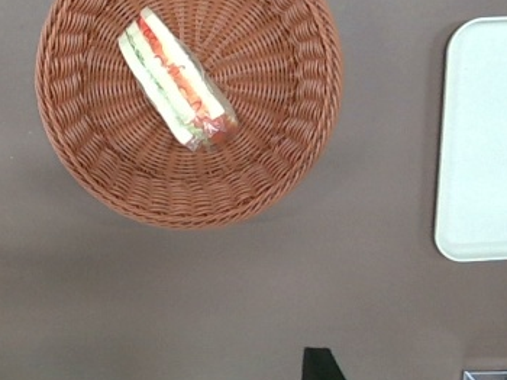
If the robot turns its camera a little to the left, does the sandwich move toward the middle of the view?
Yes.

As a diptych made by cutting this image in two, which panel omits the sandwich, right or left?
Right.

